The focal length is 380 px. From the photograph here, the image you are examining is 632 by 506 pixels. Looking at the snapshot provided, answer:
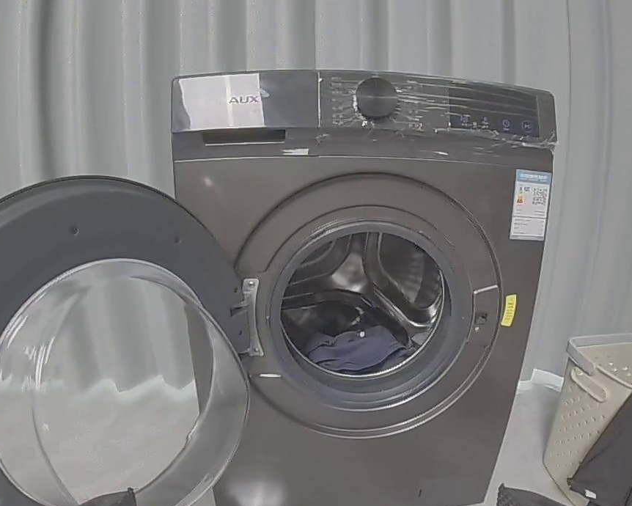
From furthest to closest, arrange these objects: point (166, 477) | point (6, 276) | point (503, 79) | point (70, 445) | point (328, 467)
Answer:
point (503, 79) > point (70, 445) > point (328, 467) > point (166, 477) > point (6, 276)

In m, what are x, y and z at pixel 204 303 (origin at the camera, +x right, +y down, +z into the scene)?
(-0.147, 0.065, 0.485)

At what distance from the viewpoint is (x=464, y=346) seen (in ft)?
2.024

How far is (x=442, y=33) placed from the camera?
1010 millimetres

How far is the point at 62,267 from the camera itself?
31.9cm

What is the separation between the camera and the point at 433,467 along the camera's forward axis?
26.12 inches

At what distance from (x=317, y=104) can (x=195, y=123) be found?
17.4cm

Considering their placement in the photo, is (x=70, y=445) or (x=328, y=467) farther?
(x=70, y=445)

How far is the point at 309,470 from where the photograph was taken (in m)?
0.657

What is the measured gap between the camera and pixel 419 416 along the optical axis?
64.0 cm

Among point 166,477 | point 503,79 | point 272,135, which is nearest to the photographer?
point 166,477

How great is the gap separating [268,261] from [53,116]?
92.2 centimetres

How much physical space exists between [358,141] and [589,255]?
1.074 m

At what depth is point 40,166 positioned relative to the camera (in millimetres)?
989

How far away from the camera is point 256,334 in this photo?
607 millimetres

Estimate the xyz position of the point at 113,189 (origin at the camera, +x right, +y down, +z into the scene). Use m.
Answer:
(-0.206, -0.069, 0.362)

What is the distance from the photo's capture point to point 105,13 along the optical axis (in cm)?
93.6

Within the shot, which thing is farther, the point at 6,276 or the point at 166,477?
the point at 166,477

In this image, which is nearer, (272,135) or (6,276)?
(6,276)

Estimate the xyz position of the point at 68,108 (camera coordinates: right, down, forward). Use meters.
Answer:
(-0.718, -0.442, 0.978)

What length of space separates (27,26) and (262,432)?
1.284 metres

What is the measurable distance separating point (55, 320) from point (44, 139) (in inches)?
38.67

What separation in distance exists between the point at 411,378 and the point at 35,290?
574 mm
